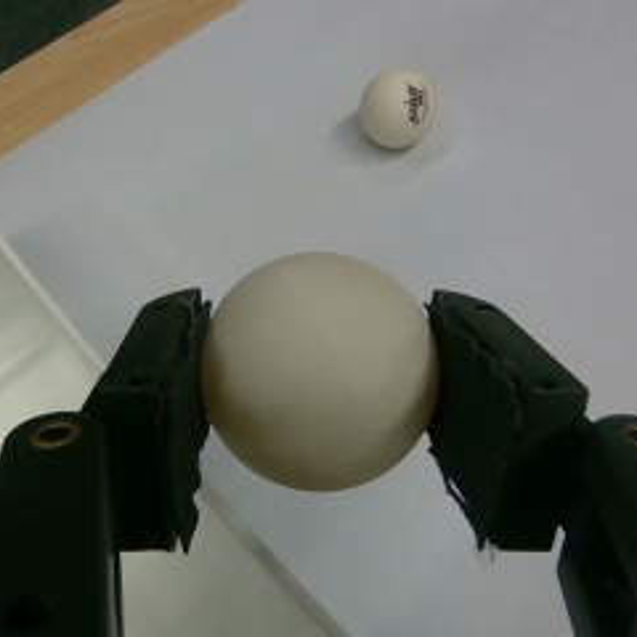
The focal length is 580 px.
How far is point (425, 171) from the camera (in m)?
0.31
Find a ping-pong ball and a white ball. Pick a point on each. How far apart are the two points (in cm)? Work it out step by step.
Ping-pong ball: pixel (319, 362), depth ≈ 8.6 cm
White ball: pixel (396, 112), depth ≈ 28.9 cm
Gap in the image plane ≈ 12.5 cm
Depth gap = 28.9 - 8.6 = 20.3 cm
Straight-line distance = √(gap in the image plane² + depth gap²) = √(12.5² + 20.3²) = 23.8 cm
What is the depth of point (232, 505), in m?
0.23
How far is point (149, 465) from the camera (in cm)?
7.6
